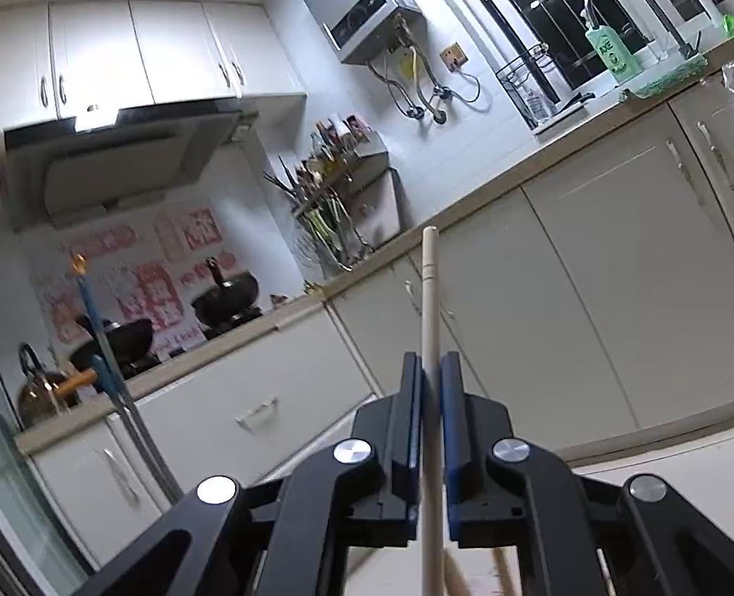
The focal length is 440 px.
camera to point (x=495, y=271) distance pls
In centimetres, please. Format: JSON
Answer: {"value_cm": 98.9}
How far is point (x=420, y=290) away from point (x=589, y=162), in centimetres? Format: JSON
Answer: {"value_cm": 55.2}
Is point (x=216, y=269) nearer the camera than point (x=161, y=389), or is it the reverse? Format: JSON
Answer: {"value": "point (x=161, y=389)"}
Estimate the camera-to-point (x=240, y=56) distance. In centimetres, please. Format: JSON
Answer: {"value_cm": 168.7}
